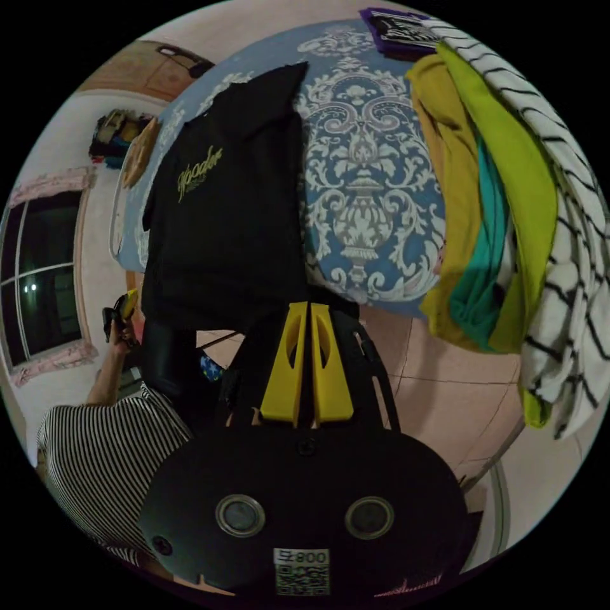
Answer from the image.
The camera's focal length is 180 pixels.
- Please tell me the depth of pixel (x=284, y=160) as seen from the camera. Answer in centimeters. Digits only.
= 23.5
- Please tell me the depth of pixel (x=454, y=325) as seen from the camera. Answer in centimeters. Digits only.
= 11.0
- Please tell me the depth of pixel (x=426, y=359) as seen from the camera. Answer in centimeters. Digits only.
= 72.6
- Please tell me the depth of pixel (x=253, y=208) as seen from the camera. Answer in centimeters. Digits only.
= 27.5
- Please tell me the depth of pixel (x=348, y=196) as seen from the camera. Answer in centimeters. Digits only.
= 20.8
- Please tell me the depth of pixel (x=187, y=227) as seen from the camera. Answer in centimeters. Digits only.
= 36.9
